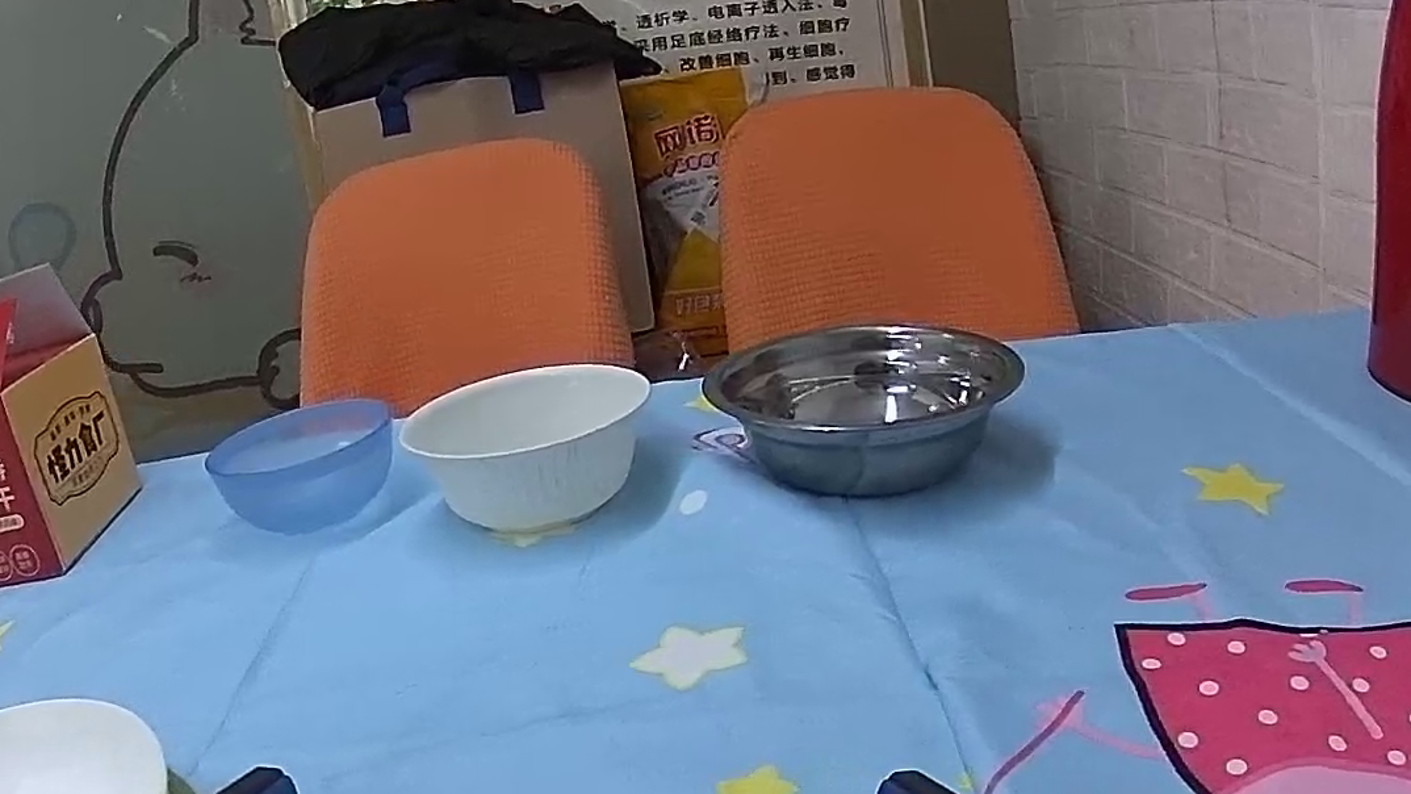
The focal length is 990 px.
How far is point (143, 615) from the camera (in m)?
0.413
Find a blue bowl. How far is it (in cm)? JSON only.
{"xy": [304, 471], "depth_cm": 43.3}
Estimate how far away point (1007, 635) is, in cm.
29.6
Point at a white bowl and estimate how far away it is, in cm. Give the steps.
Position in the image: (509, 477)
Edge pixels: (433, 473), (632, 427)
Size in the image = sqrt((632 - 433)**2 + (473 - 427)**2) = 204 px
Real size ~ 8.4 cm
Distance from the camera = focal length * real size / size in the image = 990 * 8.4 / 204 = 40.8 cm
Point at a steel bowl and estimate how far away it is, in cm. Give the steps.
Position in the image: (903, 388)
Edge pixels: (721, 410), (991, 410)
Size in the image = 991 - 721 = 270 px
Real size ~ 11.0 cm
Distance from the camera = focal length * real size / size in the image = 990 * 11.0 / 270 = 40.3 cm
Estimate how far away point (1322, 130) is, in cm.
56.3
